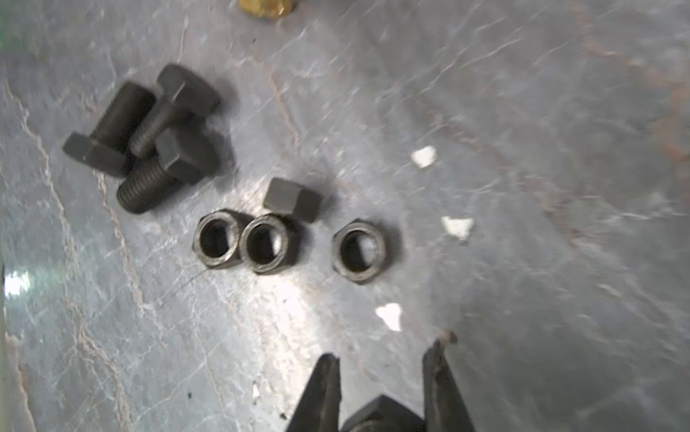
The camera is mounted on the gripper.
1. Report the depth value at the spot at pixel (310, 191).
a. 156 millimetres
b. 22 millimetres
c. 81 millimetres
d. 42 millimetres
a
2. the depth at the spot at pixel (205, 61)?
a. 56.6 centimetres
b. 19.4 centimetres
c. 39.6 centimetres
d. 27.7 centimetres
b
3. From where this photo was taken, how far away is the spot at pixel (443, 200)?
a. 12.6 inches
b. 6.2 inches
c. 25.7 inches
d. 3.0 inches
b
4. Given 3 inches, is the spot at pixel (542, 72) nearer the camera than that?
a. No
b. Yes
a
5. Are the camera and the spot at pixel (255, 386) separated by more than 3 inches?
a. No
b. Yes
b
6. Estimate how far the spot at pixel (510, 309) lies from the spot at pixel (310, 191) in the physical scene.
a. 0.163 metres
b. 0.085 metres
b
